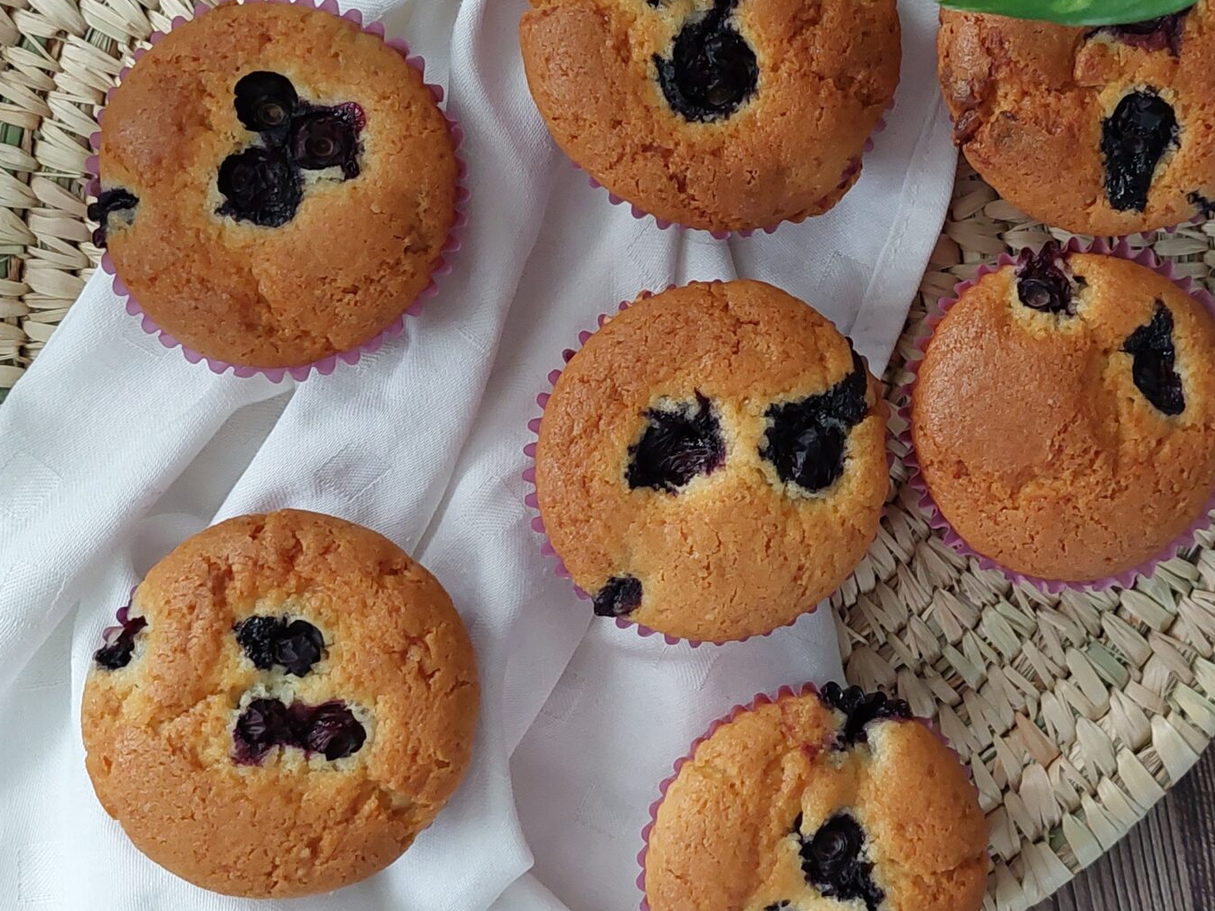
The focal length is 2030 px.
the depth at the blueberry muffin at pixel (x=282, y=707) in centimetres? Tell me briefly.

Its depth is about 37.6cm.

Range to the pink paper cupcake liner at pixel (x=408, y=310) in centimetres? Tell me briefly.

Its depth is about 38.6cm.

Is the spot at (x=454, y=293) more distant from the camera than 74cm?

No.

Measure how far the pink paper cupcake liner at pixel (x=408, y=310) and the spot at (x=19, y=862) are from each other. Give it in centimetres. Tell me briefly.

roughly 13.2cm

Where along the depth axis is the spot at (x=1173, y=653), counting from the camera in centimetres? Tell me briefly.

I'd estimate 40.1cm.

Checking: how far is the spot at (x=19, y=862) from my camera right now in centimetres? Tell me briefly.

I'd say 39.4cm.

